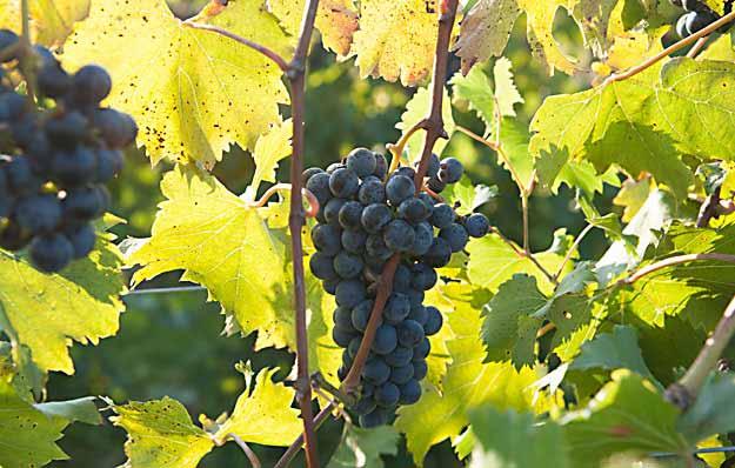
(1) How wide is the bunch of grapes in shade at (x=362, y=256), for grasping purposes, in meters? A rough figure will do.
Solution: Approx. 0.09m
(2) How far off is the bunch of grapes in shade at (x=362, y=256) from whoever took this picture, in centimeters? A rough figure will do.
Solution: Approx. 79cm
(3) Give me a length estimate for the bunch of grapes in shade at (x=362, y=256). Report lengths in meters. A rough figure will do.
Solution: Approx. 0.14m
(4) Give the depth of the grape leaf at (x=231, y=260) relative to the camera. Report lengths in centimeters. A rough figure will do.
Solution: Approx. 87cm
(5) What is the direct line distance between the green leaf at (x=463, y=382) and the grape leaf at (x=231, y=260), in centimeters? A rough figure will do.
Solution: Approx. 16cm
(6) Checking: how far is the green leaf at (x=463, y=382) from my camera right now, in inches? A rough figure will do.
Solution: Approx. 37in
